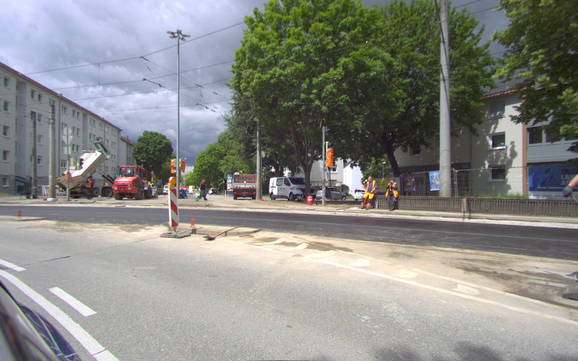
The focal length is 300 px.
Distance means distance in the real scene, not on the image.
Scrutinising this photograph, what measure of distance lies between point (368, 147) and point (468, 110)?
8.11 metres

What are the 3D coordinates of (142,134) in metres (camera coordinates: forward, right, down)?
(73.40, -34.67, -10.65)

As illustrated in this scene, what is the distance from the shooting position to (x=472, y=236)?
7328mm

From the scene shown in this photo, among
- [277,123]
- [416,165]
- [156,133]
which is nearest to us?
[277,123]

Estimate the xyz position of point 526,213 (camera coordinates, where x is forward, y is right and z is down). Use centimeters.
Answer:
(1126, 906, 124)

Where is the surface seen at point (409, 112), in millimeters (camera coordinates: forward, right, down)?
(23772, 9888, -5143)

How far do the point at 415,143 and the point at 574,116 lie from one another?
556 inches

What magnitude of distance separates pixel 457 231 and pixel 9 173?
148ft

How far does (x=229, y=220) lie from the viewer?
35.9ft

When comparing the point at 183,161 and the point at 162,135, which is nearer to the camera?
the point at 183,161

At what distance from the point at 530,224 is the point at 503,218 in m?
1.23

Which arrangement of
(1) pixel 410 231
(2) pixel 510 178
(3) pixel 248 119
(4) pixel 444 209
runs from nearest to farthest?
1. (1) pixel 410 231
2. (4) pixel 444 209
3. (2) pixel 510 178
4. (3) pixel 248 119

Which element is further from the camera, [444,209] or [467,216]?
[444,209]

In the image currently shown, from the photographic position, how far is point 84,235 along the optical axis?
27.4ft

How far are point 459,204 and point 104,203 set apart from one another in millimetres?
20830

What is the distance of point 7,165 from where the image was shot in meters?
34.3

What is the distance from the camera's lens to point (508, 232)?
7780 millimetres

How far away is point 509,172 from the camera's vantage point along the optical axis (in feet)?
78.8

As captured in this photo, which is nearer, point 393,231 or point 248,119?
point 393,231

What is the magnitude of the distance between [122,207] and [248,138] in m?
25.3

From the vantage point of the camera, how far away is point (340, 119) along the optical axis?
16.8 metres

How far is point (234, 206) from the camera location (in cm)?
1688

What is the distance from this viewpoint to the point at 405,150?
2708 centimetres
